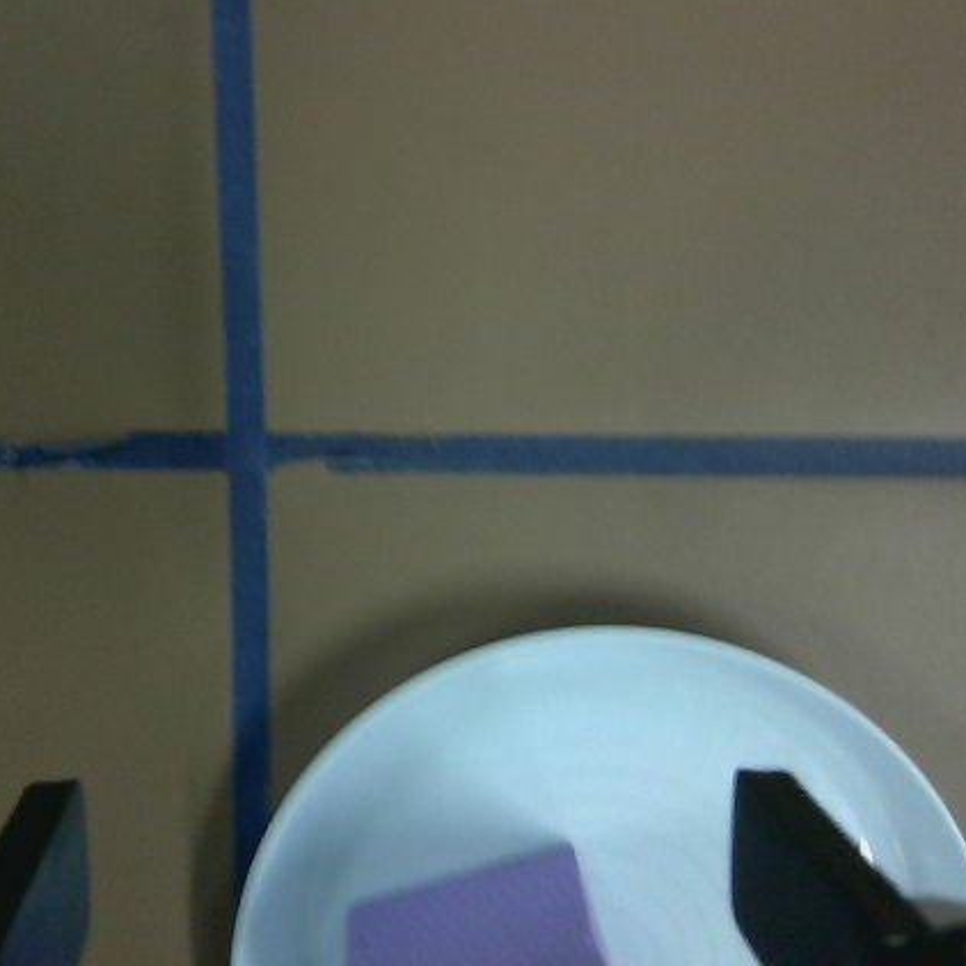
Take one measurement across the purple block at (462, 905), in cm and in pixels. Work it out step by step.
True size ≈ 6.0 cm
Endpoints: (355, 905), (587, 905)
Size in pixels = 587 - 355 = 232 px
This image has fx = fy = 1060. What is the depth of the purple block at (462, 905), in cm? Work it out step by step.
Depth = focal length · true size / size in pixels = 1060 · 6.0 / 232 = 27.4 cm
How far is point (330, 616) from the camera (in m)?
0.276
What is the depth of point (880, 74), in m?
0.257
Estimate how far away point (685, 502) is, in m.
0.269
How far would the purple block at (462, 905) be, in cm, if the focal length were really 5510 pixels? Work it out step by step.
Depth = focal length · true size / size in pixels = 5510 · 6.0 / 232 = 142.5 cm
